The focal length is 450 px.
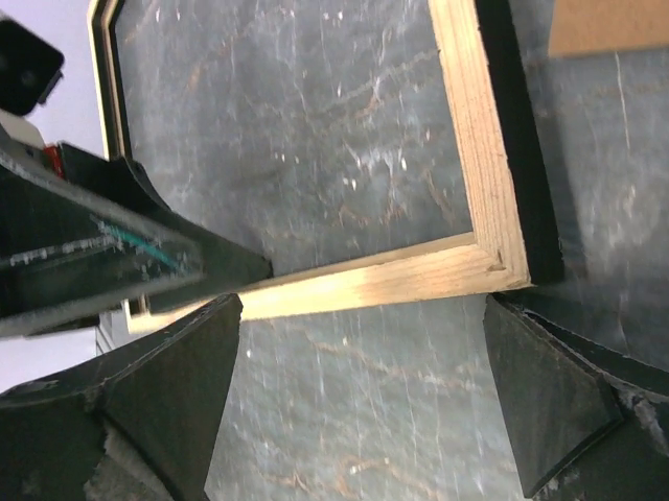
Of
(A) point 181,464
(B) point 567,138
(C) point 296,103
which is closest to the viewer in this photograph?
(A) point 181,464

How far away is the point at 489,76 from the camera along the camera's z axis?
5.01 inches

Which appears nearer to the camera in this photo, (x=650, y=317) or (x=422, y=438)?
(x=650, y=317)

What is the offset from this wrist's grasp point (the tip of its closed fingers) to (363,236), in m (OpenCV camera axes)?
(0.004, -0.023, 0.051)

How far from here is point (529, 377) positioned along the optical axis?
0.342 feet

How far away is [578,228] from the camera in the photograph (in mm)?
125

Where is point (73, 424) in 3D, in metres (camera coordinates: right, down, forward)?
(-0.037, 0.025, 0.067)

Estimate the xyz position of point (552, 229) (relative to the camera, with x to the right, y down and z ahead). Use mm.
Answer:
(65, -6, 130)

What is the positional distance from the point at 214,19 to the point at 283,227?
0.15 m

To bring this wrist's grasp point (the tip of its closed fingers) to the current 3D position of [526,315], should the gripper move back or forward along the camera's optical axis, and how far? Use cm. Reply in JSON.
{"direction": "back", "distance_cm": 3.4}

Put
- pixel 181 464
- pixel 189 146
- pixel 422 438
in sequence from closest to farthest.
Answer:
1. pixel 181 464
2. pixel 422 438
3. pixel 189 146

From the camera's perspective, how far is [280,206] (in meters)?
0.25

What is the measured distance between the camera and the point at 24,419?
58mm

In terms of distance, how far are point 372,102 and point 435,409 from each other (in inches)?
5.02

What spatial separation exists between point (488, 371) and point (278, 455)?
17.4 cm

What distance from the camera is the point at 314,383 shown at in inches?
9.50

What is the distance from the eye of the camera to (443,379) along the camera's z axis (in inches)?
6.70

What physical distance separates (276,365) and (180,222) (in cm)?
10.2

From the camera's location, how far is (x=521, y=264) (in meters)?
0.12

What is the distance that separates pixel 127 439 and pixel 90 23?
52.9 cm

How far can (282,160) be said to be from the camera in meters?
0.25

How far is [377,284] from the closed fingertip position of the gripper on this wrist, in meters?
0.02

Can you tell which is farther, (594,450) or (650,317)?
(650,317)

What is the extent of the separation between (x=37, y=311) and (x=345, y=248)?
122 mm

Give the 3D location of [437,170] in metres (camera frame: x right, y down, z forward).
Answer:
(0.038, -0.030, 0.165)

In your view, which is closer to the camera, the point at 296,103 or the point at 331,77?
the point at 331,77

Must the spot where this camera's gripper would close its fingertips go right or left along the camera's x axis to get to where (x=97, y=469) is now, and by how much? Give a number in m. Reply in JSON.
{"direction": "left", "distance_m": 0.046}
